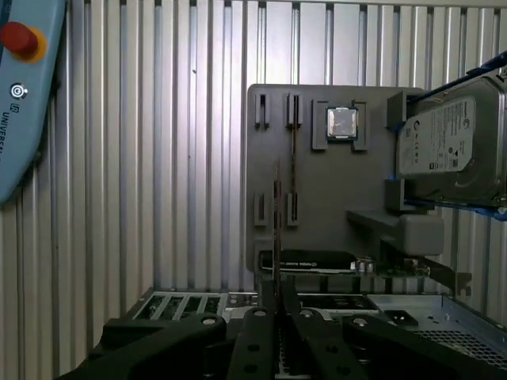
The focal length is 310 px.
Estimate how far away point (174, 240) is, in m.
0.364
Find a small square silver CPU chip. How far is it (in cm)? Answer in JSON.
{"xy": [342, 118], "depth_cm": 34.4}
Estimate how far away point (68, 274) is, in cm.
36.2
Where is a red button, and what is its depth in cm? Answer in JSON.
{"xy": [18, 39], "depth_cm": 30.0}
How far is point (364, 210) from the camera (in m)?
0.359
